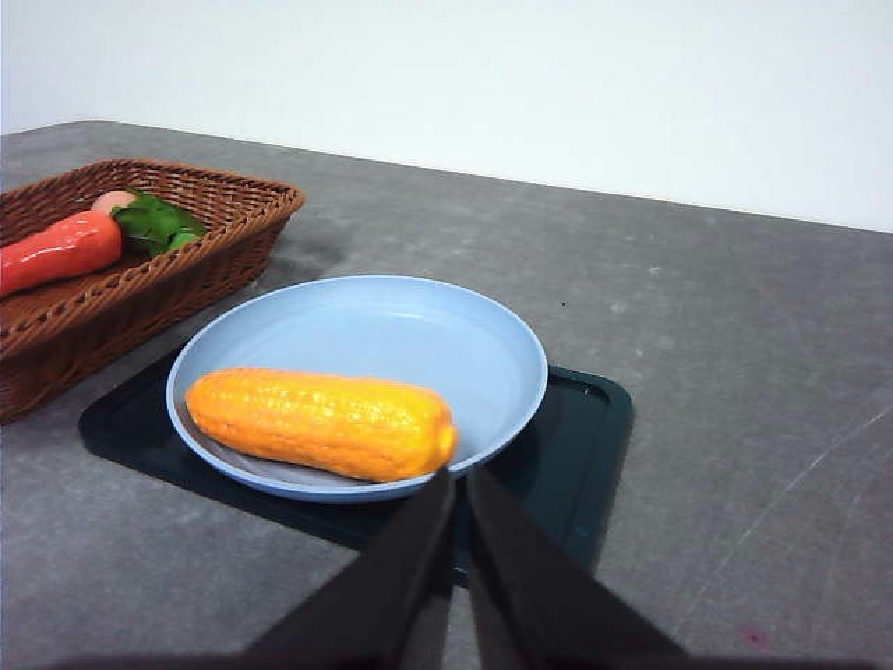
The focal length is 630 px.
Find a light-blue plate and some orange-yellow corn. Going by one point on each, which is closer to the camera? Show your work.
Light-blue plate: at (405, 337), depth ≈ 40.6 cm
Orange-yellow corn: at (324, 420), depth ≈ 27.7 cm
Comparison: 27.7 < 40.6
Closer: orange-yellow corn
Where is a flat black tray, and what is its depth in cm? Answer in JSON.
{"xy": [585, 418], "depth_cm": 35.1}
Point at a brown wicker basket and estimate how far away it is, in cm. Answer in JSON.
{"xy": [127, 285], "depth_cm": 34.4}
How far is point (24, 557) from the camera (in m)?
0.26
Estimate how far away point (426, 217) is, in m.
0.63
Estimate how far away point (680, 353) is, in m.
0.42
